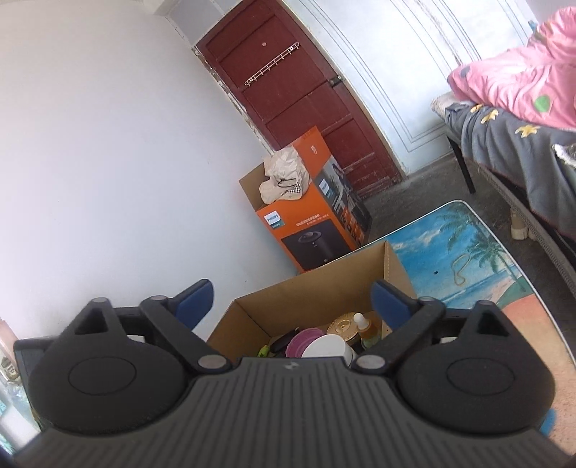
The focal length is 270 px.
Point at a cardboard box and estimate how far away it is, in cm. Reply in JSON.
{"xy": [319, 228], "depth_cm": 146.6}
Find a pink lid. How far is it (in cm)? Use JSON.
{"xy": [298, 342], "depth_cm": 42.3}
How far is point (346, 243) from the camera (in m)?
1.46
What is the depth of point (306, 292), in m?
0.42
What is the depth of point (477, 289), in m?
0.29
